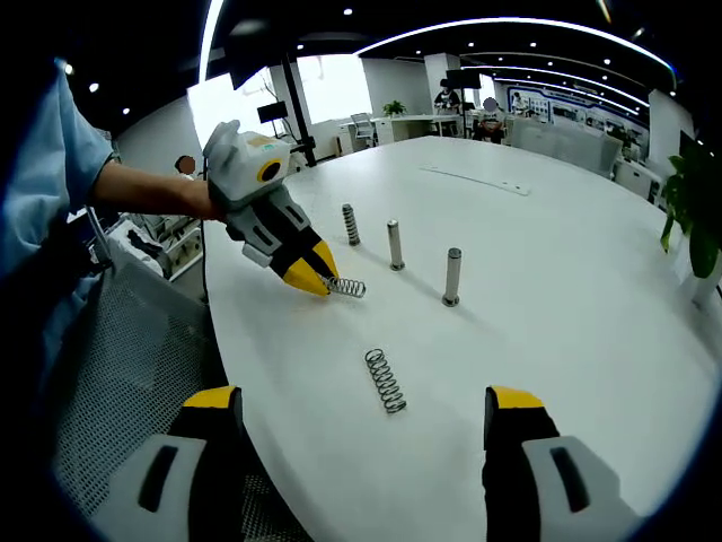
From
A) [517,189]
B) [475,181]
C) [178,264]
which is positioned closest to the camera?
[517,189]

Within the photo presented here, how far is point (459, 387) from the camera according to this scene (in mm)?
155

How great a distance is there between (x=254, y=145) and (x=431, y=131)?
429.2cm

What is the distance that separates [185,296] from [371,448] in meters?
0.30

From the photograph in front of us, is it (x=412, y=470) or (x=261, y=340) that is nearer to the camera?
(x=412, y=470)

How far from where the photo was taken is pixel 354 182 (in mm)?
569

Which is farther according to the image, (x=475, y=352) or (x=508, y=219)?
(x=508, y=219)

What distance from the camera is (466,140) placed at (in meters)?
0.93

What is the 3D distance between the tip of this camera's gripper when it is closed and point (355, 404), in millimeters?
48

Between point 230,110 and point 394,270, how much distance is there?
4672mm

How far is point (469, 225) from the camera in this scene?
0.32 m

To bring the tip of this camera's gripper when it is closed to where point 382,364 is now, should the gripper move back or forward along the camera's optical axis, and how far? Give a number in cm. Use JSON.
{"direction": "forward", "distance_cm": 5.5}

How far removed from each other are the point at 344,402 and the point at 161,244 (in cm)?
330.8

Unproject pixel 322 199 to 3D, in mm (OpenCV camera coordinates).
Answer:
(-97, -180, 507)

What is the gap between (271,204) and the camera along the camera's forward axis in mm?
234

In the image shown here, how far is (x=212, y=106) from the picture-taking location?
268.7 cm

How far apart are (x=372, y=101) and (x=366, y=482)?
18.880ft

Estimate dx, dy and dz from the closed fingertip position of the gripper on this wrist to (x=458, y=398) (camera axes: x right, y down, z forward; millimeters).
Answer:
(64, 24, 24)

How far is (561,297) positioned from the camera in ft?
0.63

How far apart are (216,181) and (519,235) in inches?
14.85

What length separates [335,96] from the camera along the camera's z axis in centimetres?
378.4

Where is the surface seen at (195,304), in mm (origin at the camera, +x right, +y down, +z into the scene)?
(-241, 35, 275)

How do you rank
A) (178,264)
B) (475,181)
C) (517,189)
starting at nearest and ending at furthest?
1. (517,189)
2. (475,181)
3. (178,264)

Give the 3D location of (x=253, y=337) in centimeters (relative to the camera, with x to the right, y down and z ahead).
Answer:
(-11.9, 6.1, 22.8)

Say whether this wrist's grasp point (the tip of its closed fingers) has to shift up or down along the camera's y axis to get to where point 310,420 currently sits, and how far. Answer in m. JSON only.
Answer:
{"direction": "down", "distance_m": 0.044}

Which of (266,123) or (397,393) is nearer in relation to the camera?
(397,393)

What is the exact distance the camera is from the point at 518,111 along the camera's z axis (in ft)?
12.29
